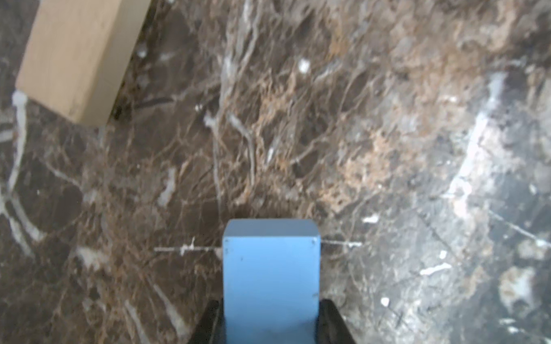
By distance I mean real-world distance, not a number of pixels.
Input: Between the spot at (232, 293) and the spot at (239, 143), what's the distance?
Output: roughly 4.9cm
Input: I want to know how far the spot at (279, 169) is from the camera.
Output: 10.2cm, roughly.
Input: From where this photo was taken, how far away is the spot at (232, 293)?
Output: 8.3cm, roughly.
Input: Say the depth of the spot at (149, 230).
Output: Looks like 11.2cm.
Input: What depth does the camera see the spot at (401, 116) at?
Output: Maybe 9.5cm.
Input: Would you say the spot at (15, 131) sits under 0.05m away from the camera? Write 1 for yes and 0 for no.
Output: 0
